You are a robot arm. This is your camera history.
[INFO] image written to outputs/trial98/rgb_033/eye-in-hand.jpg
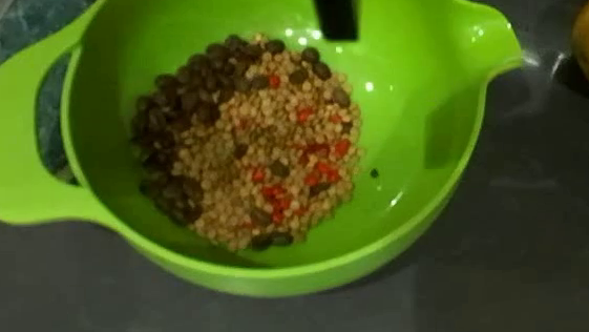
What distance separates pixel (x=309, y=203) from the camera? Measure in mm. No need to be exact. 375 millimetres.
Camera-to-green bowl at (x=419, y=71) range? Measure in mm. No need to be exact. 381 millimetres.
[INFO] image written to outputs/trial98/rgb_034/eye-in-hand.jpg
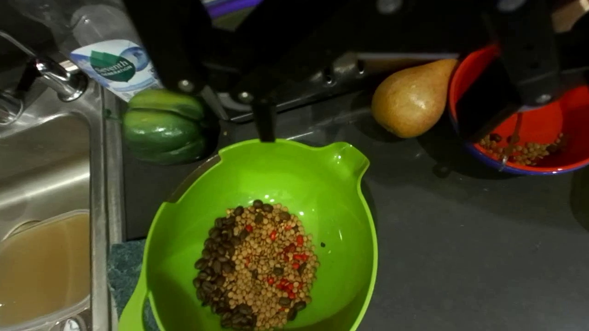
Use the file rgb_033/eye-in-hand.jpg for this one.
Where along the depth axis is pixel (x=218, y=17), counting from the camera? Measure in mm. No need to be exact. 399 millimetres.
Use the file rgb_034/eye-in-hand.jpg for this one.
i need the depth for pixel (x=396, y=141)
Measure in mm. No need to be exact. 320 millimetres.
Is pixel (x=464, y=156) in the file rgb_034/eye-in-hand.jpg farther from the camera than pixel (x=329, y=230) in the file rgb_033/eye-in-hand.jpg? No.
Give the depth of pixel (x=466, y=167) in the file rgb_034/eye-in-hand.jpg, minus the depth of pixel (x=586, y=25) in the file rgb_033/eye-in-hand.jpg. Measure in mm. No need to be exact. -100 millimetres.
